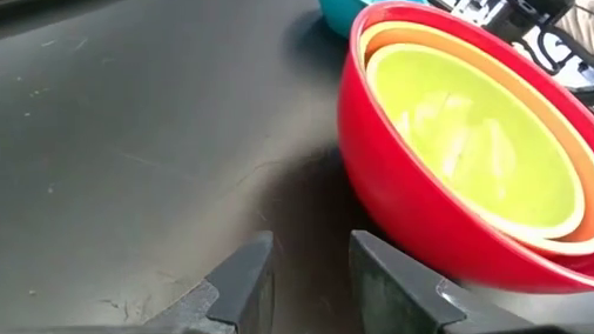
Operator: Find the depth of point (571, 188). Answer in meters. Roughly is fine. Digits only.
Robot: 0.29
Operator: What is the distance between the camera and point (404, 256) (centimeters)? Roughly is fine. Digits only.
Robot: 9
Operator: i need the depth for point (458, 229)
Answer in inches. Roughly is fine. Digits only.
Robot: 8
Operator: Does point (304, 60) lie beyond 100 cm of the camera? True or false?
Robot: False.
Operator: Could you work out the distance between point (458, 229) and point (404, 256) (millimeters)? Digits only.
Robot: 138
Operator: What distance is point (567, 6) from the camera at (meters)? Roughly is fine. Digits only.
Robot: 0.56
